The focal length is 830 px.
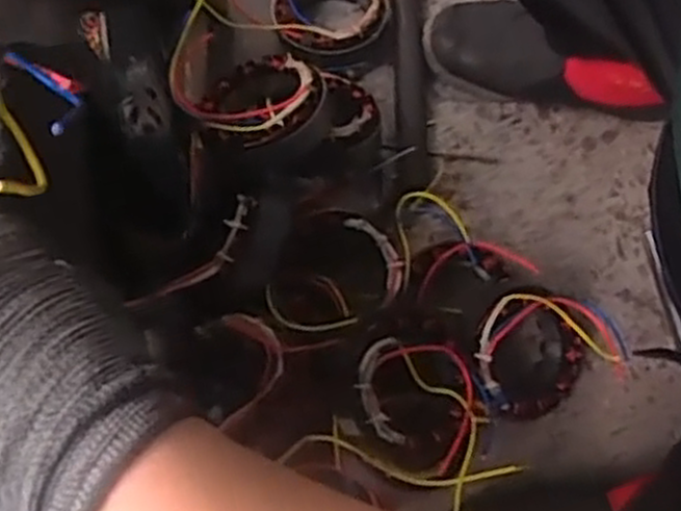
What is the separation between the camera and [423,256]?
2.457 feet

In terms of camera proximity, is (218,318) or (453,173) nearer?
(218,318)

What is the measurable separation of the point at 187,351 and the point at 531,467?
31.8 centimetres

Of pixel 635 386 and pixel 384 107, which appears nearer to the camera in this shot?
pixel 635 386

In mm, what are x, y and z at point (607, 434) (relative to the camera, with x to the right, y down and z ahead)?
(241, 160, 750)

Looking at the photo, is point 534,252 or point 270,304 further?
point 534,252

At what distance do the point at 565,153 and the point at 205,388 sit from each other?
0.417 meters

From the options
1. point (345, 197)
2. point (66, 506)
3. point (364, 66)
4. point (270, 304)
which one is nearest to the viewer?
point (66, 506)

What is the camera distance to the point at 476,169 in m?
0.825

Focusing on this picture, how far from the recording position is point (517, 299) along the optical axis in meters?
0.689

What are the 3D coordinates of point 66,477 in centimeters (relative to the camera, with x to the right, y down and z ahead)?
(-7.4, 6.0, 23.6)

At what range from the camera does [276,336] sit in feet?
2.187

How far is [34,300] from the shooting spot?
0.839ft

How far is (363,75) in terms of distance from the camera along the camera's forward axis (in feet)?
2.772

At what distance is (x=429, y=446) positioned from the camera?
2.175 ft

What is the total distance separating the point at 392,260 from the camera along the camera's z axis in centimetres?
71.5

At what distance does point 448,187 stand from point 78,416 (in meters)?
0.620

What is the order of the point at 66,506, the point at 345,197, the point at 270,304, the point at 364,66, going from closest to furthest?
the point at 66,506 < the point at 270,304 < the point at 345,197 < the point at 364,66

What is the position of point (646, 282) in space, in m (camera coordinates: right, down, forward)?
(0.293, 0.025, 0.784)

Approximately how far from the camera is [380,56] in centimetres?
85.0

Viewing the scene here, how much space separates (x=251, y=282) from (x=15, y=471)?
1.535 ft

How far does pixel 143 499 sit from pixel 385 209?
0.561m

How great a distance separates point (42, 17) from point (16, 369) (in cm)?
10.0
